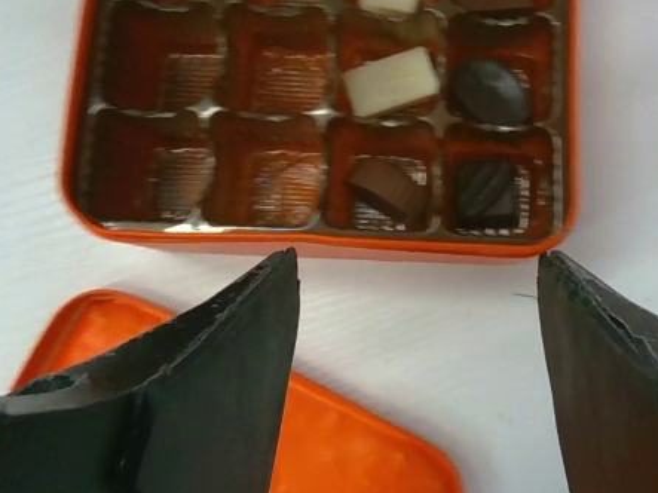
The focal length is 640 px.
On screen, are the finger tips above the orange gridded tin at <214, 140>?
No.
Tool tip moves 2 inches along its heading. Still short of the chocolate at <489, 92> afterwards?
Yes.
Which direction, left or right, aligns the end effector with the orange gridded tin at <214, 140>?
Left.
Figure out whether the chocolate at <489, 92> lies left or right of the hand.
Right.
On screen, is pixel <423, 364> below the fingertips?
Yes.
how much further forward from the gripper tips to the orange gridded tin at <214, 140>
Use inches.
3.4 inches.
